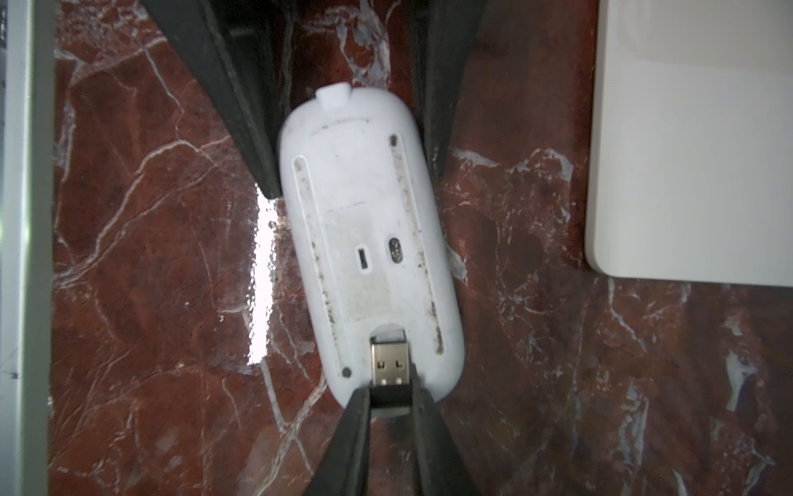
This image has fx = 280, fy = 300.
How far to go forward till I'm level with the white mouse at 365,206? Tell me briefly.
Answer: 0.027 m.
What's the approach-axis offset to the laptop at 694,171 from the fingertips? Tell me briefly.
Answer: 0.057 m forward.
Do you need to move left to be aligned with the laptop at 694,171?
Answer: no
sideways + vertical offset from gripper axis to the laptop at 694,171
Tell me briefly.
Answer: The gripper should go 0.129 m right and 0.061 m up.
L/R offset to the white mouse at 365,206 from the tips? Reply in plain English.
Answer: 0.009 m left to line up with the white mouse at 365,206.
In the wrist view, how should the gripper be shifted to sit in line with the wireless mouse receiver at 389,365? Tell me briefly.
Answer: I'd say 0.001 m left and 0.013 m up.
